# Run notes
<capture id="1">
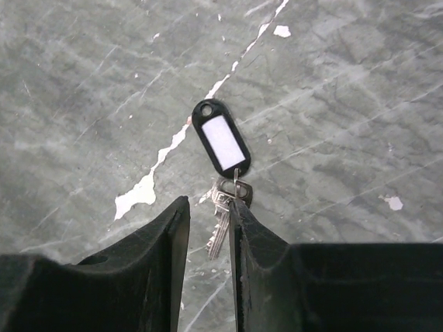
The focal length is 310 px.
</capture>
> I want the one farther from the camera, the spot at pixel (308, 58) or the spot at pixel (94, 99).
The spot at pixel (94, 99).
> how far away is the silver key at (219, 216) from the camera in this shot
18.4 cm.
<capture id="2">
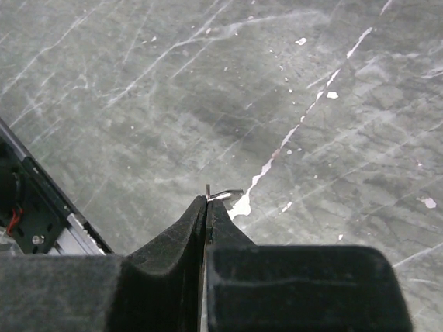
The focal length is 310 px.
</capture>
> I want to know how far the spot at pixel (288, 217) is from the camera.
26.1 cm.
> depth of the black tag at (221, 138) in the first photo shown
17.6 cm.
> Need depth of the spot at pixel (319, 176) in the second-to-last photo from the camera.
17.0 cm.
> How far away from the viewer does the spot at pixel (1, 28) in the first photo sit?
20.0 cm.
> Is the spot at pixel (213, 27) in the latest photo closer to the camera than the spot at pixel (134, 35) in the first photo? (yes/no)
No.
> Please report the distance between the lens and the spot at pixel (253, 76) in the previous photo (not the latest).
17.2 cm.
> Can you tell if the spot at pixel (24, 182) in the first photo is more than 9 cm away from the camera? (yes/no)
Yes.
